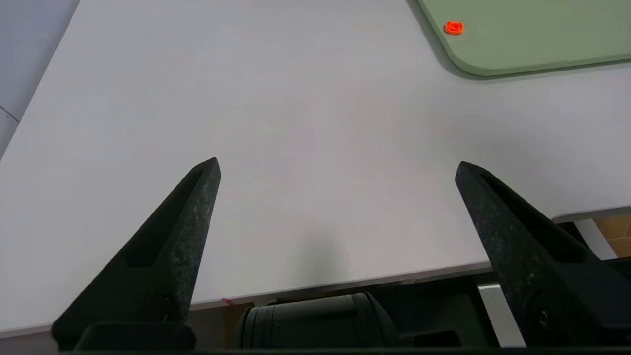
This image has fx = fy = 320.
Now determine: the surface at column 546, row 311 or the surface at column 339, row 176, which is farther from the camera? the surface at column 339, row 176
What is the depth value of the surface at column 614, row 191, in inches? 9.2 inches
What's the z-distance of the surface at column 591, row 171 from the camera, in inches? 9.6 inches
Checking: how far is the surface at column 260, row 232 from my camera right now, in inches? 9.1 inches
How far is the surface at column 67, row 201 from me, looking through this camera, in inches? 10.0 inches
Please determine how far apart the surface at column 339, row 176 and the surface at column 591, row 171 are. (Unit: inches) 7.7 inches
